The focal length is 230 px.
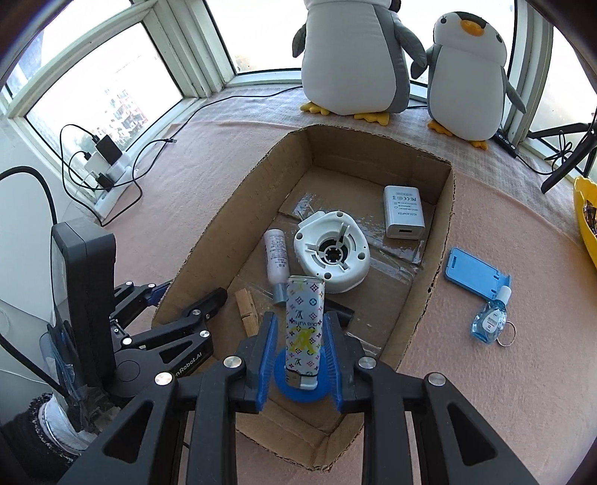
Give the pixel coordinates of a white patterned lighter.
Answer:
(304, 324)

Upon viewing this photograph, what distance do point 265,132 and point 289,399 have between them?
14.24 inches

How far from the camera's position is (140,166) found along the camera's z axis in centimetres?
39.3

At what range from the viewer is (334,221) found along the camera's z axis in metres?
0.17

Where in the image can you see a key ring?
(514,336)

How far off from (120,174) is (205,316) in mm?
412

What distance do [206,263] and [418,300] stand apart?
17.1 centimetres

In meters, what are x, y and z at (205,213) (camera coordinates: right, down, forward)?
(-0.123, -0.059, 0.277)

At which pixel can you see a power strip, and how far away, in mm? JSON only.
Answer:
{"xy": [109, 198], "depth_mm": 343}

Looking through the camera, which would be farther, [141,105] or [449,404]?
[141,105]

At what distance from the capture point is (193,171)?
1.068 ft

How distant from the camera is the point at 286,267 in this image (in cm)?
20.1

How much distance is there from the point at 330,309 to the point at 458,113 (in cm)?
31.9

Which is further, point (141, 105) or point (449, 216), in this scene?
point (141, 105)

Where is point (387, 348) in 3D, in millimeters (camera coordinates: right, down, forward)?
(67, 68, 158)

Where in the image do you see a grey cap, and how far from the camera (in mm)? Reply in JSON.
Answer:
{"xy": [279, 294], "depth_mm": 191}

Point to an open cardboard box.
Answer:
(443, 208)

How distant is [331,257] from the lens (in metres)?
0.17

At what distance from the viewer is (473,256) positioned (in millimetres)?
182

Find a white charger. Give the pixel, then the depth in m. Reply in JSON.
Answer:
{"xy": [404, 210], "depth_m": 0.186}

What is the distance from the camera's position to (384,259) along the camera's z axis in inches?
7.83

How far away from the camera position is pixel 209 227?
0.18m

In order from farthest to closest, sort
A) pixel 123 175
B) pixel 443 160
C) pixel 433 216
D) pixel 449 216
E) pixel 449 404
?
1. pixel 123 175
2. pixel 433 216
3. pixel 443 160
4. pixel 449 216
5. pixel 449 404
